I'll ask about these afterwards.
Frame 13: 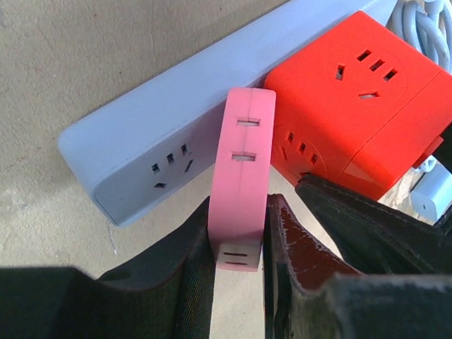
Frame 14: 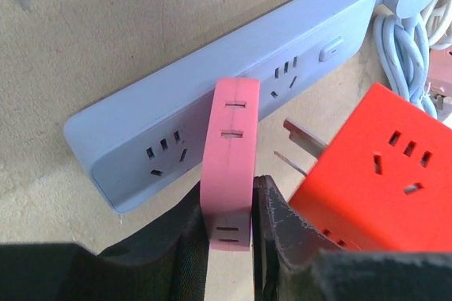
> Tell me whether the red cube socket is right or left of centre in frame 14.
right
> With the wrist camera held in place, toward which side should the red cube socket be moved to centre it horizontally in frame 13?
left
